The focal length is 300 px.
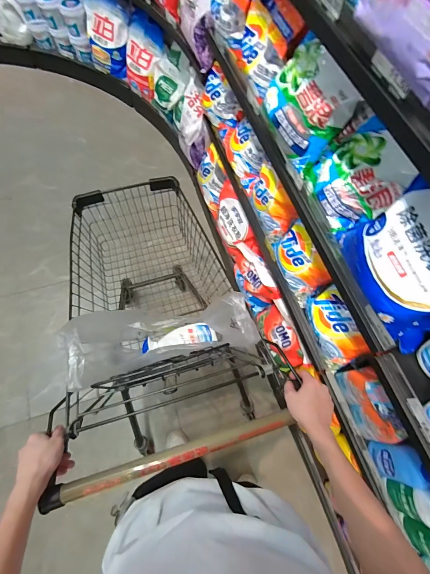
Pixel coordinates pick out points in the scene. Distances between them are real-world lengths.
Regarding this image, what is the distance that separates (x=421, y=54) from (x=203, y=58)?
1.032 metres

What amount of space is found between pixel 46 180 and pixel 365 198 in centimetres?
179.7

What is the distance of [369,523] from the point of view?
0.347m

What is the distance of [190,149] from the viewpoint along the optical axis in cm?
152.6

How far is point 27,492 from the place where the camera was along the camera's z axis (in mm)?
399

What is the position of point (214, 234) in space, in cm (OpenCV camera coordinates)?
(-0.4, -29.2, 165.3)

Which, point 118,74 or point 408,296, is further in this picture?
point 118,74

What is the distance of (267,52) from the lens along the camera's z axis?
0.777 m

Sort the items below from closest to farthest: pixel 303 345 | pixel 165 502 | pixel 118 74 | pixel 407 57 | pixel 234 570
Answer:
pixel 234 570 < pixel 407 57 < pixel 165 502 < pixel 303 345 < pixel 118 74

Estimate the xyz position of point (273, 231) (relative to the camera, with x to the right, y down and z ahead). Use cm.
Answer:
(20.5, -19.5, 103.8)

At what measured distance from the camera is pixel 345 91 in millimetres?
607

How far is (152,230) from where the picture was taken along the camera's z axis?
111.4 cm

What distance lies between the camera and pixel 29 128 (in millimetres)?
1749

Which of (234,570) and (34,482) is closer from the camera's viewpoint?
(234,570)

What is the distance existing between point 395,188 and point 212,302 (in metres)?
0.550

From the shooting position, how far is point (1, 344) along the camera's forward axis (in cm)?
141.0

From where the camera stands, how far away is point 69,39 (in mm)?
1918

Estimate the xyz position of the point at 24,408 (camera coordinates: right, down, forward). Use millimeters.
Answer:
(-907, 577, 1408)

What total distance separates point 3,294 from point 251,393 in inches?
55.33

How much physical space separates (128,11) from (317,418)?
2196 millimetres

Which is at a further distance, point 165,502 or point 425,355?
point 425,355

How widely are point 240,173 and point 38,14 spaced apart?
73.68 inches

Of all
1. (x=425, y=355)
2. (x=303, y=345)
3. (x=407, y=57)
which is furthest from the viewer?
(x=303, y=345)
